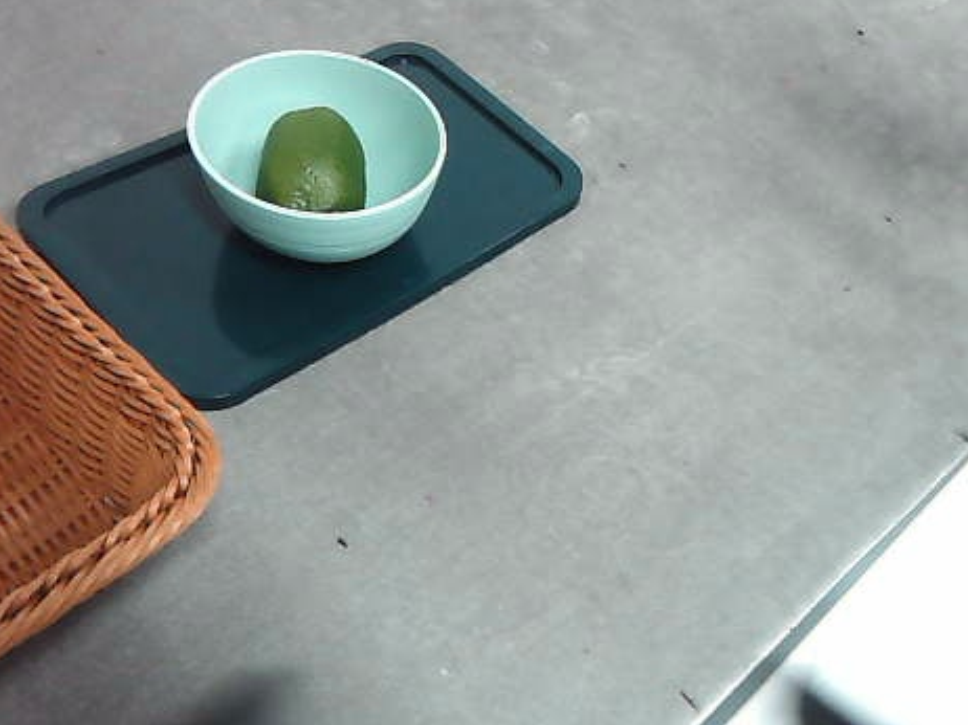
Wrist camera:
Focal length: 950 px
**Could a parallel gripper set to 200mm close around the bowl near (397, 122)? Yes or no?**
Yes

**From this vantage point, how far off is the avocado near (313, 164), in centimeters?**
46.5cm

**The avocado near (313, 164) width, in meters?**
0.049m

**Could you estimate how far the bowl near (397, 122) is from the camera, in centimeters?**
49.8cm

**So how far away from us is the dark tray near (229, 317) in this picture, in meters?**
0.460m

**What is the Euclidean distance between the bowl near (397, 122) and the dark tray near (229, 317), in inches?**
5.4in

